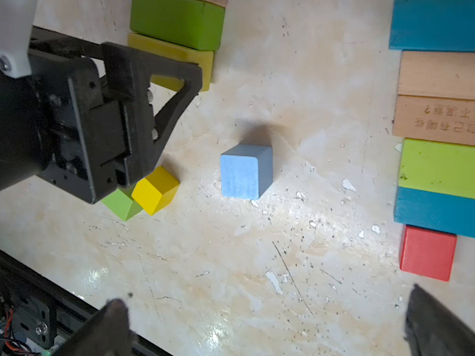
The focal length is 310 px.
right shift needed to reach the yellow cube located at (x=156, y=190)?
No.

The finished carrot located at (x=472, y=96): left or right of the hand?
right

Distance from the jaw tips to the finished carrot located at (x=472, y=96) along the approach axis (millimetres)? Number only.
107

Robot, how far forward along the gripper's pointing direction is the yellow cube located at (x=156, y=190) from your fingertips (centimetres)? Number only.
15.0

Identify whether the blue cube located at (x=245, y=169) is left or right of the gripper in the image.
left

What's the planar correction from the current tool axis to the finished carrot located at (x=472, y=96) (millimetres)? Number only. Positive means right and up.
[115, 29]

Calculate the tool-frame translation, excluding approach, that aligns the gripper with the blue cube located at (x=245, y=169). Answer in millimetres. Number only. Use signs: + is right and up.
[-19, -28]

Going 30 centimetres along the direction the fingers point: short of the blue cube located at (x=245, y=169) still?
No.

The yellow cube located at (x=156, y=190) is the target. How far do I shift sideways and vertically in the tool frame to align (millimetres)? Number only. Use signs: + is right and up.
[-97, -63]

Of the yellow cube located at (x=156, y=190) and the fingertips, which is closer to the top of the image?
The yellow cube located at (x=156, y=190).

